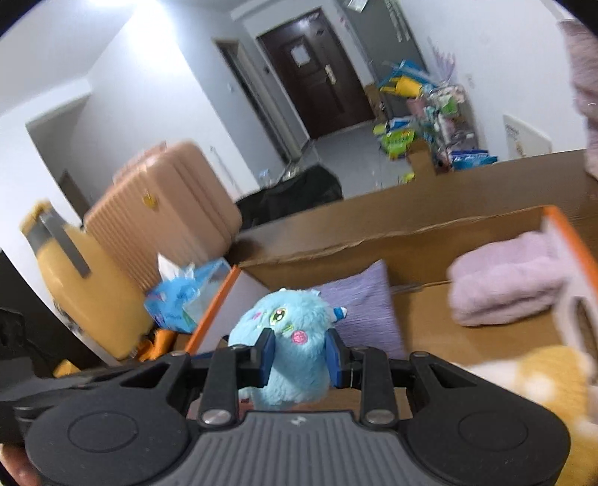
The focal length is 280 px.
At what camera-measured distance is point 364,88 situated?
3522mm

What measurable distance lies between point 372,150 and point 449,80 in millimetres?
1420

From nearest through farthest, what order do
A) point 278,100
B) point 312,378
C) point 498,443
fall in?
point 498,443 < point 312,378 < point 278,100

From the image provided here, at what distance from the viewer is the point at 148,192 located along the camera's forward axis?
15.17 inches

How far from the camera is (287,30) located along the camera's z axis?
3099 millimetres

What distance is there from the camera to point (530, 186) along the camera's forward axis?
28.1cm

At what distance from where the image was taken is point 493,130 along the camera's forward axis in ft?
3.572

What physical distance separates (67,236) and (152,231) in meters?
0.158

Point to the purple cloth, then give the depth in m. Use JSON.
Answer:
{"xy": [368, 310], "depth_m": 0.228}

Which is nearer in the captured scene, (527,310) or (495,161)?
(527,310)

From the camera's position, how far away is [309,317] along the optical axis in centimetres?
14.3

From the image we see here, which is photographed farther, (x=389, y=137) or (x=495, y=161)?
(x=389, y=137)

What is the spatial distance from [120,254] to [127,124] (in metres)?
2.956

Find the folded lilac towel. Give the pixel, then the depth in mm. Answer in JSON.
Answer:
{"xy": [505, 284], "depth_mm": 167}

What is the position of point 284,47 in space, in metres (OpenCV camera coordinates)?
(-0.236, -3.475, 3.311)

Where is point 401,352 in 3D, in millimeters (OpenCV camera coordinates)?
(83, 67, 211)

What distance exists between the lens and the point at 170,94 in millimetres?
2127

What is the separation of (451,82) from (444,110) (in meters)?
0.383

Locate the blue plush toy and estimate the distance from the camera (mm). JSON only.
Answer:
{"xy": [288, 337], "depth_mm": 137}

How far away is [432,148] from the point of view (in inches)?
71.19
